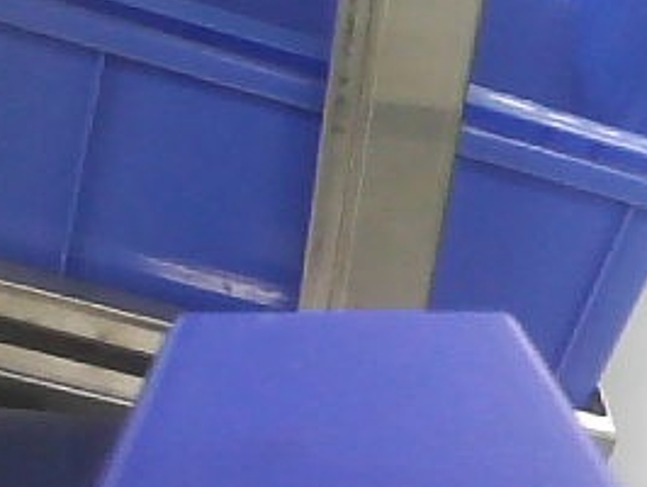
- The surface at (409, 230) to the surface at (164, 281), how far? Tell me briefly.
- roughly 17.0 centimeters
- How far is the surface at (584, 79) to the surface at (563, 337)? Tell me briefly.
- ~25.3 centimeters
- From where this photo was taken, how far away is the surface at (563, 337)? Tell me briefly.
- 68.0 centimeters or so.
- As seen in the photo, which lies farther from the camera: the surface at (375, 91) or the surface at (584, 79)? Tell me briefly.
- The surface at (584, 79).
- The surface at (409, 230) — depth? Tell me briefly.
- Close to 57.7 centimeters.
- In this picture, how far from the camera is the surface at (71, 308)? Answer in a sentence.
- I'd estimate 65.9 centimeters.
- How far into the scene is the surface at (164, 281), counting from the camera? Tell me briefly.
- Close to 68.2 centimeters.
